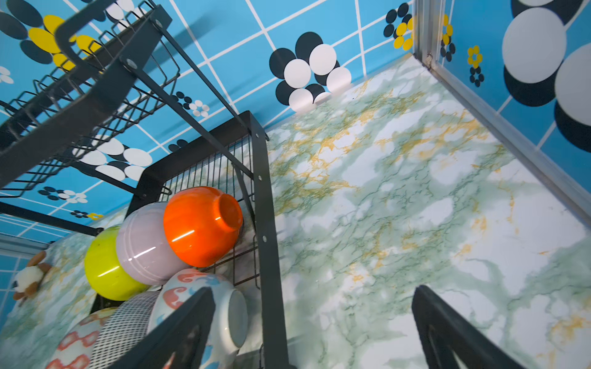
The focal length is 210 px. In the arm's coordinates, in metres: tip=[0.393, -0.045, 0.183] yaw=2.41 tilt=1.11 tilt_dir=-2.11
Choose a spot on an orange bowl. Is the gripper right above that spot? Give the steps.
Orange bowl: at (202, 225)
Spot straight below the gripper: (363, 319)
Error right in the picture ≈ -0.172 m
Error up in the picture ≈ 0.089 m
Picture right, in the arm's axes = (cos(yaw), sin(yaw)) = (cos(2.41), sin(2.41)) = (-0.744, 0.668)
Picture up, in the arm's axes = (-sin(yaw), cos(yaw)) = (-0.668, -0.744)
Move = error right × picture right + error up × picture up = -0.172 × (-0.744, 0.668) + 0.089 × (-0.668, -0.744) = (0.069, -0.181) m
New position = tip + move = (0.393, -0.045) + (0.069, -0.181) = (0.462, -0.226) m
Length of the move = √(0.069² + (-0.181)²) = 0.194 m
Lined up (within 0.02 m)? 0.194 ≥ 0.02, so no
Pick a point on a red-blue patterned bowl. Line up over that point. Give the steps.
Red-blue patterned bowl: at (224, 307)
Spot straight below the gripper: (363, 319)
Error right in the picture ≈ -0.126 m
Error up in the picture ≈ 0.008 m
Picture right, in the arm's axes = (cos(yaw), sin(yaw)) = (cos(2.41), sin(2.41)) = (-0.744, 0.668)
Picture up, in the arm's axes = (-sin(yaw), cos(yaw)) = (-0.668, -0.744)
Move = error right × picture right + error up × picture up = -0.126 × (-0.744, 0.668) + 0.008 × (-0.668, -0.744) = (0.088, -0.090) m
New position = tip + move = (0.393, -0.045) + (0.088, -0.090) = (0.481, -0.135) m
Length of the move = √(0.088² + (-0.090)²) = 0.126 m
Lined up already (within 0.02 m)? 0.126 ≥ 0.02, so no
